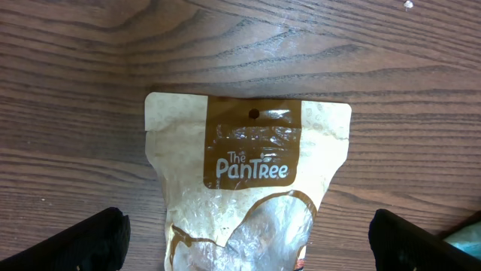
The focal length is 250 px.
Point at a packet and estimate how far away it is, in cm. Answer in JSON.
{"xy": [246, 155], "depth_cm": 17.3}
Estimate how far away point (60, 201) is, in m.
0.201
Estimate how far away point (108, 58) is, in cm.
16.8
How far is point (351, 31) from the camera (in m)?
0.180
